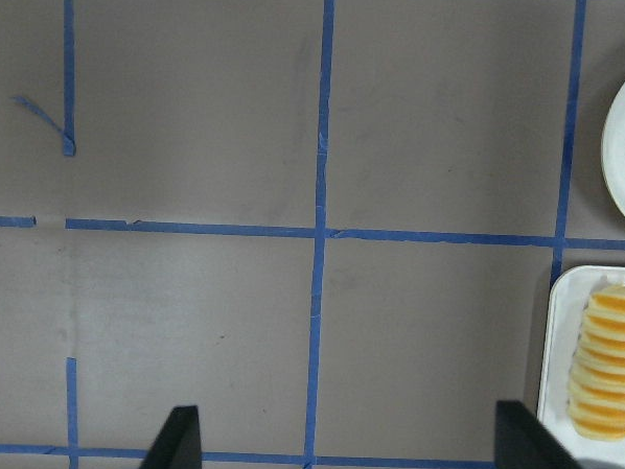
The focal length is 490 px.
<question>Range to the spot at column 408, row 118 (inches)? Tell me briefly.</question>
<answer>Estimated at 18.4 inches.</answer>
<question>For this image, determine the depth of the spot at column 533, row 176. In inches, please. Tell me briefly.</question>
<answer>Around 18.7 inches.</answer>
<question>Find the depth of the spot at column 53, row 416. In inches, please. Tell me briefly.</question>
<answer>Roughly 19.6 inches from the viewpoint.</answer>
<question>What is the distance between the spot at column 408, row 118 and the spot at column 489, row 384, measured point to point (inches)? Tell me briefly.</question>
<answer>I'd say 11.1 inches.</answer>
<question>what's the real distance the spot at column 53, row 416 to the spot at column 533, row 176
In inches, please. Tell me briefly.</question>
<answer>It comes to 21.3 inches.</answer>
